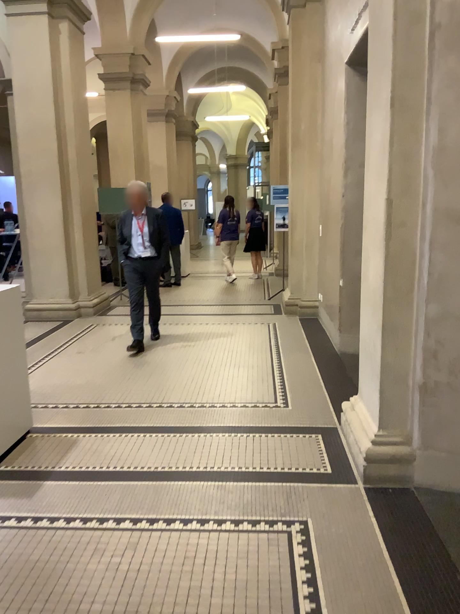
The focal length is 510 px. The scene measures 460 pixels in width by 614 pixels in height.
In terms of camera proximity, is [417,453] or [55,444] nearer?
[417,453]

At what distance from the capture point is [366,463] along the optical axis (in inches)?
107

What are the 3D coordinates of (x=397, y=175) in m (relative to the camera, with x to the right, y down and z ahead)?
(0.82, -0.61, 2.49)

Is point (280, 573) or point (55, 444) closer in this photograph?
point (280, 573)

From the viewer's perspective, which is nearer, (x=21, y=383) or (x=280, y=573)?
(x=280, y=573)

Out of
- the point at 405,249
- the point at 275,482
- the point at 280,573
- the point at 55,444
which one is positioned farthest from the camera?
the point at 55,444

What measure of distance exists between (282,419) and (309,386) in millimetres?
698

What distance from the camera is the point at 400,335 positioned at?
8.63 feet

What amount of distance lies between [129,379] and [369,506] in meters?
2.53

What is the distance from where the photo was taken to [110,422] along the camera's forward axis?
354 cm

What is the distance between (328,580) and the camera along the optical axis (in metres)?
2.01

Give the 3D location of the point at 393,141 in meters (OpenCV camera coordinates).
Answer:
(0.79, -0.76, 2.46)

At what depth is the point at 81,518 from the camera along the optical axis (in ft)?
7.97

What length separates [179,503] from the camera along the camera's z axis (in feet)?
8.40

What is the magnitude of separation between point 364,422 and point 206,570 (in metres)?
1.30

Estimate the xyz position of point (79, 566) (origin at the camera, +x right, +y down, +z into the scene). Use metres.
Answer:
(-0.62, 1.10, 2.12)

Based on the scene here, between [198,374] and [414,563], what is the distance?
2.71 m

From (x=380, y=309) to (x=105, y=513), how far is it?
1698mm

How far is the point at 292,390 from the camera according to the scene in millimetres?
4070

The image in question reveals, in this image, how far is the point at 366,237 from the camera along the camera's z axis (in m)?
2.63

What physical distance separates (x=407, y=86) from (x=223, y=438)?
2257mm

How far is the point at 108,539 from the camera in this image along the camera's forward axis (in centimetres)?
228

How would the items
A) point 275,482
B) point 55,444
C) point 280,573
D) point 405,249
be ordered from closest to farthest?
1. point 280,573
2. point 405,249
3. point 275,482
4. point 55,444
